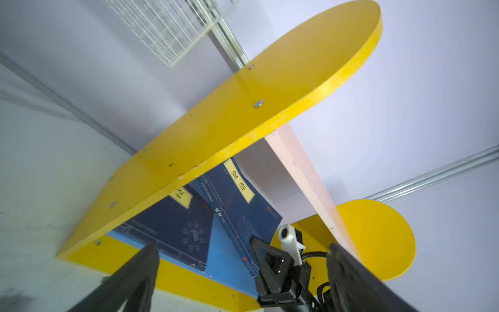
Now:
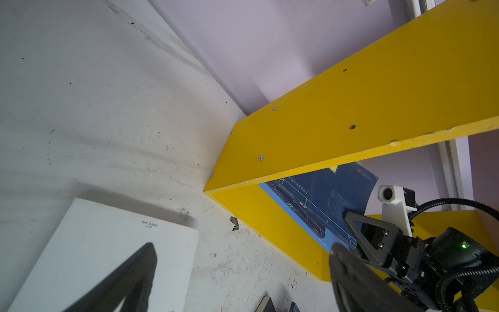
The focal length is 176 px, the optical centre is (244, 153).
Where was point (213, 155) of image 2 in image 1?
[78, 209]
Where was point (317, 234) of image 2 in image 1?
[196, 268]
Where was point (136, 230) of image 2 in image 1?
out of view
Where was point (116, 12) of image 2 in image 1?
out of view
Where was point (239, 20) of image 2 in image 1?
[106, 70]
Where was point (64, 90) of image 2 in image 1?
out of view
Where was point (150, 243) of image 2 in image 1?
on the gripper
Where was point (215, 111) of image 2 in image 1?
[85, 159]
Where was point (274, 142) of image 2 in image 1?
[128, 185]
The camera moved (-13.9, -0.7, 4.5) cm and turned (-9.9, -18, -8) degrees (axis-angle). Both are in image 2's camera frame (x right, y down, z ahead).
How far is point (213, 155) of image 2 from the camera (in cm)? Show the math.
Match in image 1: (78, 209)
Lens distortion: small
Without the rotation = (78, 209) rotated by (9.9, 18, 8) degrees = (161, 154)
Disparity in x = 161 − 213 = -52 px
Pixels from centre = 161 − 244 = -83 px
Depth = (focal length × move right − pixels from centre × move ahead) ÷ disparity = (176 × (-13.9) − (-83) × 4.5) ÷ (-52) = (-2446.4 − (-373.5)) ÷ (-52) = -2072.9 ÷ (-52) = 39.9 cm
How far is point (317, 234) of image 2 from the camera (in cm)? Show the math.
Match in image 1: (196, 268)
Lens distortion: small, but non-square pixels can throw off triangulation
Depth ≈ 32.7 cm
